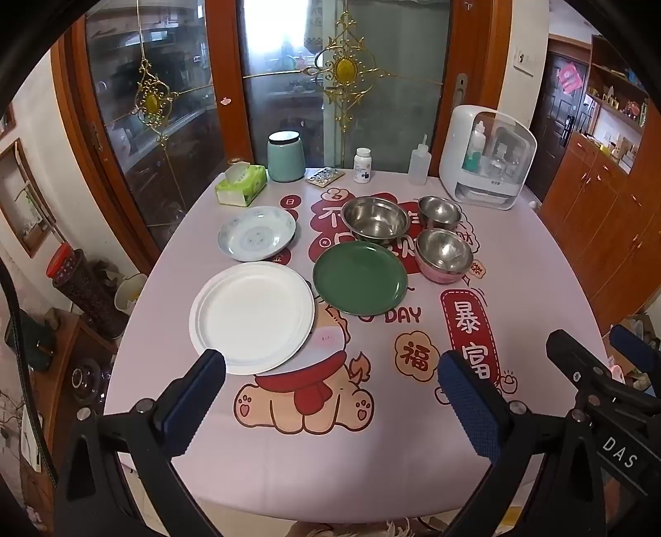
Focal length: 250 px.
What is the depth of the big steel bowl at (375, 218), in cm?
53.9
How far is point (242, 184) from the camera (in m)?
0.609
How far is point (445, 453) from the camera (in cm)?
28.2
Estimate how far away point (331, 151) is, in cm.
75.9
